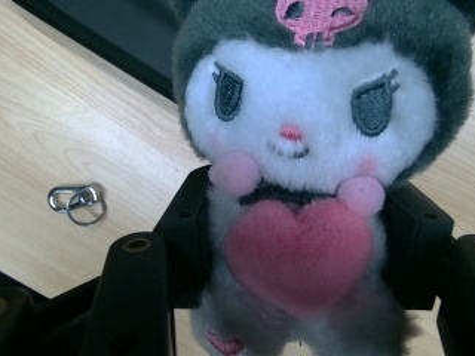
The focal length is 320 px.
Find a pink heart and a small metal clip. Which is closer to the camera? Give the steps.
Pink heart: at (297, 255), depth ~ 7.2 cm
Small metal clip: at (67, 198), depth ~ 28.6 cm
Depths: 7.2 < 28.6
Closer to the camera: pink heart
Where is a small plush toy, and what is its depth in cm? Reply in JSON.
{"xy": [324, 89], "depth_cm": 6.8}
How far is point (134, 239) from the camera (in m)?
0.07
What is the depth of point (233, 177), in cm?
7.4
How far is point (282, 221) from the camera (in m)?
0.07
